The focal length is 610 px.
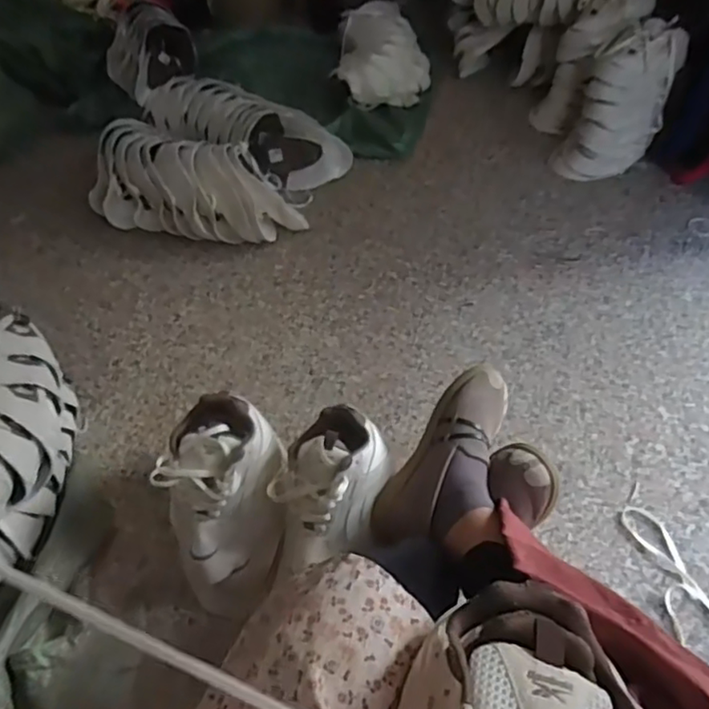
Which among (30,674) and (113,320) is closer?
(30,674)

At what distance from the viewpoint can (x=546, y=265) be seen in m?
1.165

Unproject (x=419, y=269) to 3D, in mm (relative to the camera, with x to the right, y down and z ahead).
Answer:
(123, -162, 1159)

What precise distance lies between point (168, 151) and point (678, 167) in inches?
42.61

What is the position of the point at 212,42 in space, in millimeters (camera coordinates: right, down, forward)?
(-405, -894, 1735)

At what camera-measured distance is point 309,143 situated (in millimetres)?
1295

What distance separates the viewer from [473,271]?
1.154 meters

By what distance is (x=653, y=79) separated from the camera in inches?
49.54

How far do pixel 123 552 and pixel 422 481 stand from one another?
17.21 inches

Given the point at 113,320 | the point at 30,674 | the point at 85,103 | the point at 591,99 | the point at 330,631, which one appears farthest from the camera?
the point at 85,103

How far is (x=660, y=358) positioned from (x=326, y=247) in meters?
0.640

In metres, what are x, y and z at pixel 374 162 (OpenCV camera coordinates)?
(0.044, -0.435, 1.373)

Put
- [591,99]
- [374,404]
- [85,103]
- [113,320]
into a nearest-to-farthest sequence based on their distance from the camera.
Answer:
[374,404] → [113,320] → [591,99] → [85,103]

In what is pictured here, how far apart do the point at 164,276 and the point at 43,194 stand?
40.7 centimetres

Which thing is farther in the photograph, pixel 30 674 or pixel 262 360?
pixel 262 360

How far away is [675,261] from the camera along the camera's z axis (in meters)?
1.149

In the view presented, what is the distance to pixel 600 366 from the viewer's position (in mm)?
1005

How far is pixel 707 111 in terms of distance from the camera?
1.254m

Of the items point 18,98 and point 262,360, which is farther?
point 18,98

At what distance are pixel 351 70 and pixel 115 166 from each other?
1.946 feet

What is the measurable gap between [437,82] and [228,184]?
751mm

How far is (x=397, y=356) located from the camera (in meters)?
1.035

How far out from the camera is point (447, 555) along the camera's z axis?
60.7cm
